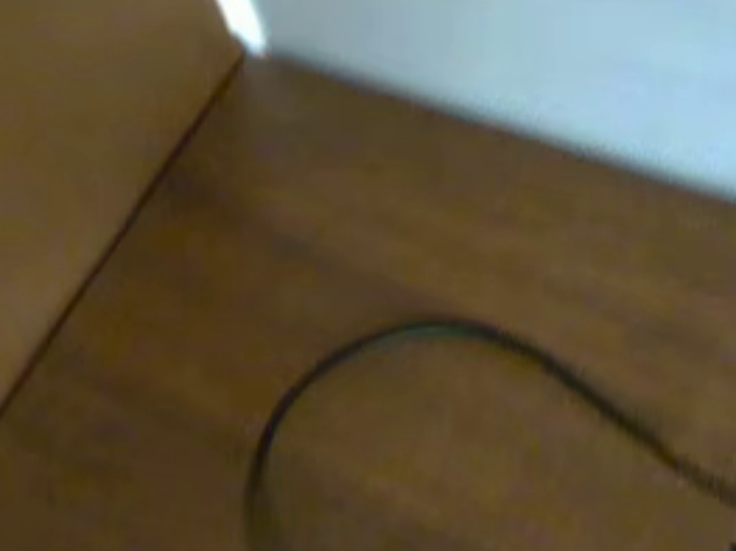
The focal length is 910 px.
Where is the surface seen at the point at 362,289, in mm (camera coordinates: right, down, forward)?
(-3, 5, 340)

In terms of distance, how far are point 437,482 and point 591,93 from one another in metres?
0.142

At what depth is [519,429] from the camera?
30.7 centimetres

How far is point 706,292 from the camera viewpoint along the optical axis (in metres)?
0.322

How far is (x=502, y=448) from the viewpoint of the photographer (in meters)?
0.305

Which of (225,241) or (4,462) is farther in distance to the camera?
(225,241)

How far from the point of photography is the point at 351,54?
361mm

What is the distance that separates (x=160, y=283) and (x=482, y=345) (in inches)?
4.97

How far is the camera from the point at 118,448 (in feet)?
1.056

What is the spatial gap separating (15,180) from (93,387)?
8.3 cm

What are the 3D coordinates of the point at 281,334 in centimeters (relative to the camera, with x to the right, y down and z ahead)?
(-3.2, 2.2, 33.5)

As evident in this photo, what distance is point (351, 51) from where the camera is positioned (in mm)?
359

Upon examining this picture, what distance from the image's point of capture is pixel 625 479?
0.295 meters

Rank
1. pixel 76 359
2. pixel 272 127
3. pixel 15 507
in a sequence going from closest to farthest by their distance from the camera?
pixel 15 507 < pixel 76 359 < pixel 272 127

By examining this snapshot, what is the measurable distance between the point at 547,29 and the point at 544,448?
5.40 inches

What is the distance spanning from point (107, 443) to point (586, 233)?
0.190 meters

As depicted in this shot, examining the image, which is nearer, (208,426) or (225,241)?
(208,426)

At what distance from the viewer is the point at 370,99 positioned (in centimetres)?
37.9

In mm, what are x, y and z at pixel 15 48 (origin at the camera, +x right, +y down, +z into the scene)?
(-111, -71, 277)

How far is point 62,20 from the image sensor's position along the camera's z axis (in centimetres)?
29.2

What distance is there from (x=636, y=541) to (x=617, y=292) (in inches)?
3.38

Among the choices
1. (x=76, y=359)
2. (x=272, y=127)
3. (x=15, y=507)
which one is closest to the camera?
(x=15, y=507)

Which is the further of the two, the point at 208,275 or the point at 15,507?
the point at 208,275
